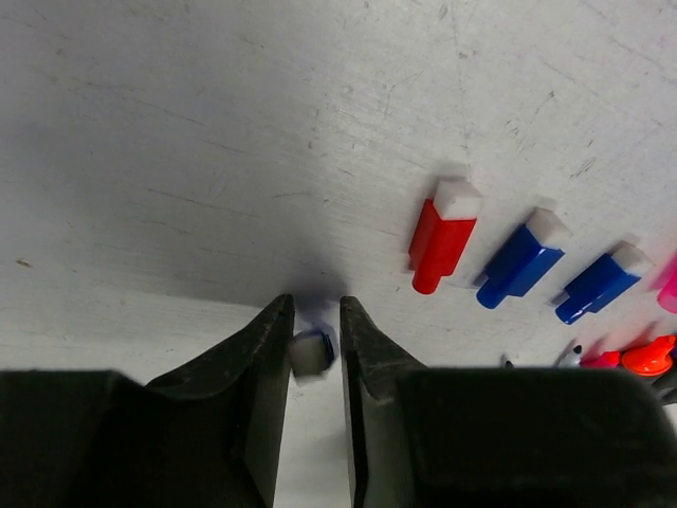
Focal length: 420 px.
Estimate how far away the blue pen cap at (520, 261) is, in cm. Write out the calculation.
Physical span ≈ 4.1 cm
Edges: (480, 303), (560, 221)
Span in the image = sqrt((560 - 480)^2 + (303 - 221)^2) = 115 px
Depth = focal length * physical span / span in the image = 420 * 4.1 / 115 = 15.0 cm
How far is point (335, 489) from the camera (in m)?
0.313
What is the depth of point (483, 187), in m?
0.130
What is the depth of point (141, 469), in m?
0.046
